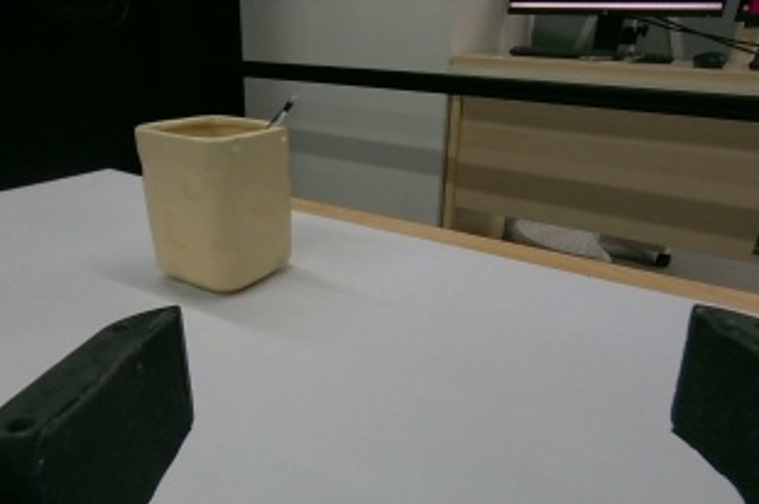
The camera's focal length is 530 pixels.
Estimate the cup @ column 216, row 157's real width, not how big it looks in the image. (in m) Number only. 0.097
